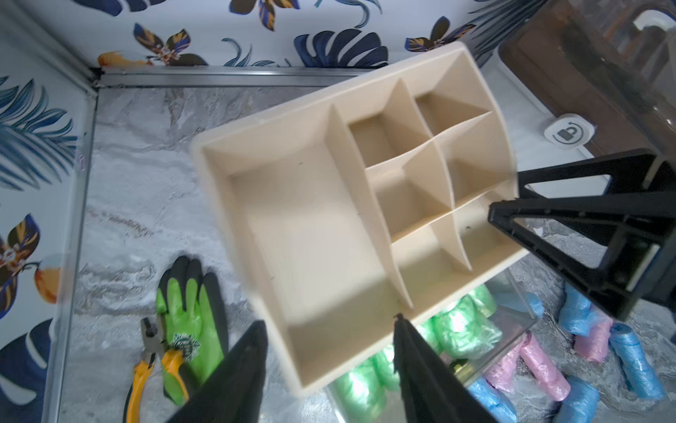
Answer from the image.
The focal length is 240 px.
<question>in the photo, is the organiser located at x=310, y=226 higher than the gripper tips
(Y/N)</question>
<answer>Y</answer>
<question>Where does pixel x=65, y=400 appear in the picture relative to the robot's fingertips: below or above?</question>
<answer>below</answer>
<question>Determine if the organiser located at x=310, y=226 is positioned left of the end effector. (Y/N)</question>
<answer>Y</answer>
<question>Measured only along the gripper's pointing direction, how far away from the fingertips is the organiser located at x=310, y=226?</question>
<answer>9 centimetres</answer>
